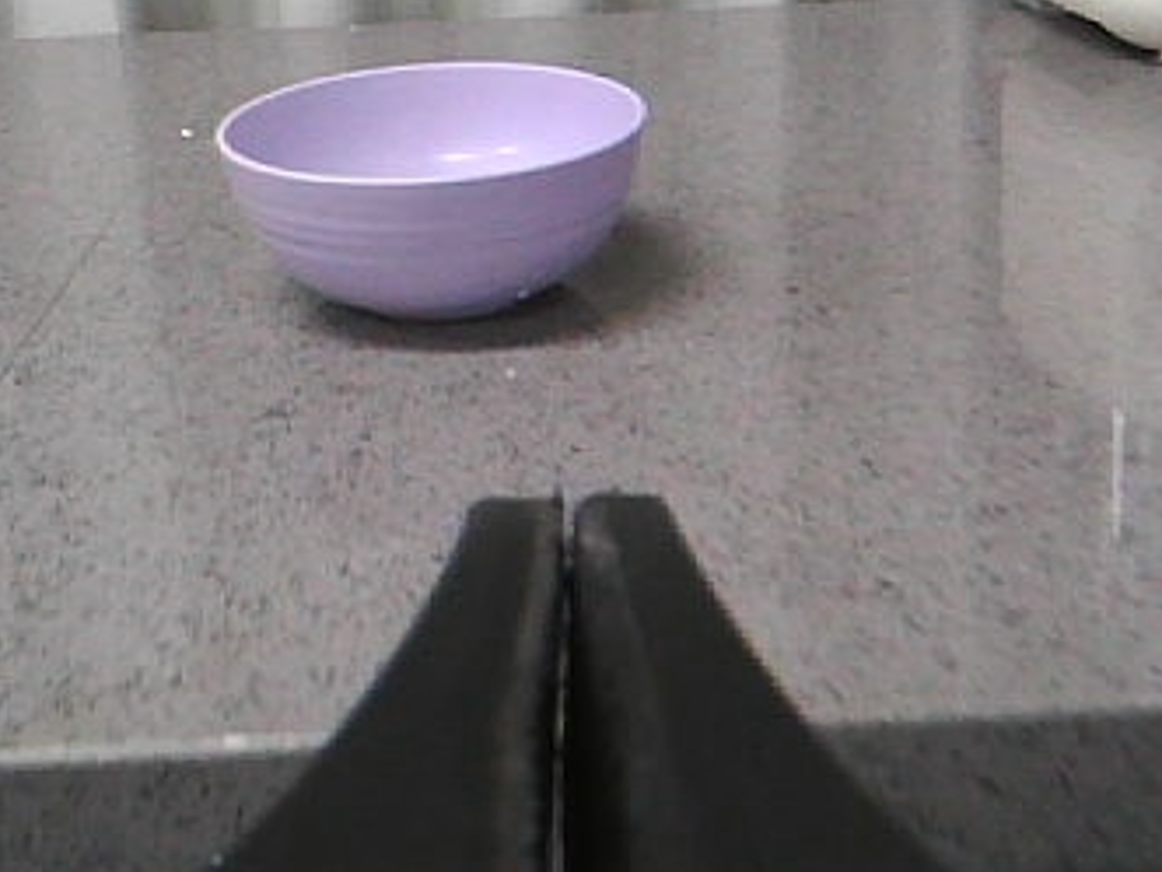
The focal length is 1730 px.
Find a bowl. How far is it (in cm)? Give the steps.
Position in the image: (414, 190)
Edge pixels: (232, 190), (628, 190)
Apparent size = 628 − 232 = 396 px
Actual size ≈ 11.6 cm
Depth = focal length × actual size ÷ apparent size = 1730 × 11.6 ÷ 396 = 50.7 cm
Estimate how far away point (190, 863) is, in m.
0.338
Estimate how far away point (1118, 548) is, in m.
0.389
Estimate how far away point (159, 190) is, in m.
0.666
